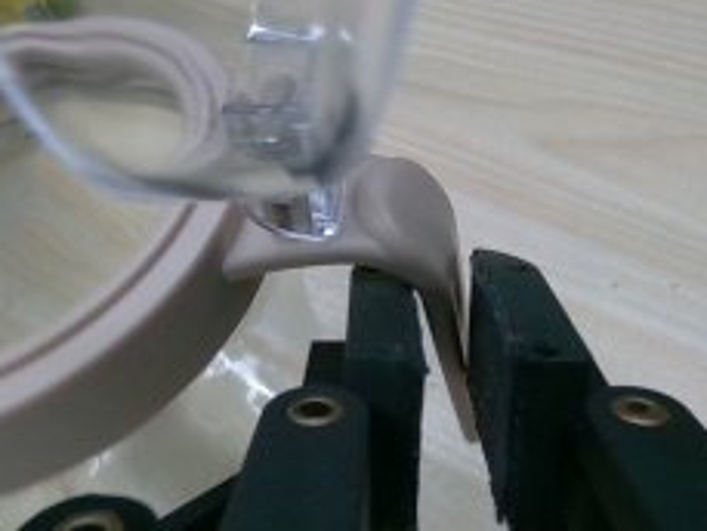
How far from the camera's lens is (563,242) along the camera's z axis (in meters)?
0.191

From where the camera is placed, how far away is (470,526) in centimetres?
14.8

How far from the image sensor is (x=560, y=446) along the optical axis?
0.247ft

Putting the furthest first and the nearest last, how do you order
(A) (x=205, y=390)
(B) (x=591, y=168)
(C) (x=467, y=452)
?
1. (B) (x=591, y=168)
2. (A) (x=205, y=390)
3. (C) (x=467, y=452)

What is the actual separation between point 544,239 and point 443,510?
0.084m

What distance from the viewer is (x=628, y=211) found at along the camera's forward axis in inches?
7.65

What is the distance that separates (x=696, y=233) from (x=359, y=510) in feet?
0.538

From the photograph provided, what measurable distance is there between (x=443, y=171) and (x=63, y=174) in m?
0.136

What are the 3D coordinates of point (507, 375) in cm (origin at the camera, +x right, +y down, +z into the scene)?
(1.7, 1.2, 7.5)

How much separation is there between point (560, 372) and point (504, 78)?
7.35 inches

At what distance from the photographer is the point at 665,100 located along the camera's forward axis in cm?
22.0

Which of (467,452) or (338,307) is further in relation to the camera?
(338,307)

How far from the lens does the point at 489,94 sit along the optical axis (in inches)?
9.27

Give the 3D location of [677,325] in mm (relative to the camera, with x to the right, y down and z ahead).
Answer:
(84, 16, 169)

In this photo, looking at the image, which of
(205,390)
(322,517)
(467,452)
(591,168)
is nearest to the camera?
(322,517)

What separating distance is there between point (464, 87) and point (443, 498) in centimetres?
14.7

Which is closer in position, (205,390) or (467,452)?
(467,452)

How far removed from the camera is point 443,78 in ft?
0.800

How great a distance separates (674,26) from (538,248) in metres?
0.119

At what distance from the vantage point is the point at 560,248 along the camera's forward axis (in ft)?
0.623

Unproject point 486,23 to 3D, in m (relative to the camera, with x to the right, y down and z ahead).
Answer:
(0.052, -0.095, 0.261)

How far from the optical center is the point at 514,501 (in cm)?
7.7

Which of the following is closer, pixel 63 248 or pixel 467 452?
pixel 467 452
